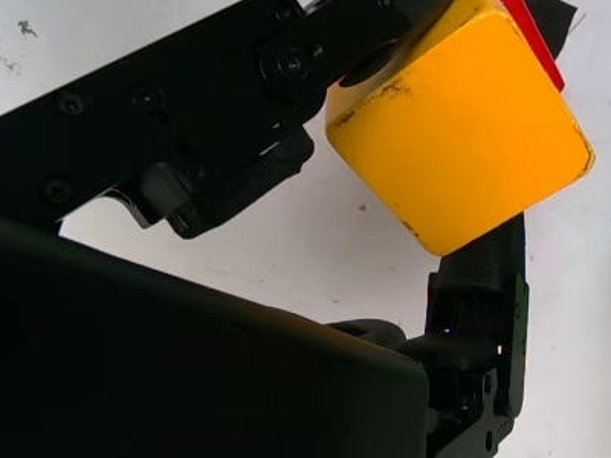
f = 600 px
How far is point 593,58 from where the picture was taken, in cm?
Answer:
Its depth is about 21.4cm.
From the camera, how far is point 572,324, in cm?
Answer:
The camera is 29.4cm from point 572,324.
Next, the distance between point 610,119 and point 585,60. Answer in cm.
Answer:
That's roughly 2.9cm.
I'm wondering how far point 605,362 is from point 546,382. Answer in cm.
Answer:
I get 3.4cm.
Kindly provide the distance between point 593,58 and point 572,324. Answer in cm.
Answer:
Around 14.2cm.
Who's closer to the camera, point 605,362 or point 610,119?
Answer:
The closer one is point 610,119.
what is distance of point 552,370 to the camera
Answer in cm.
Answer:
Point 552,370 sits about 31.6cm away.
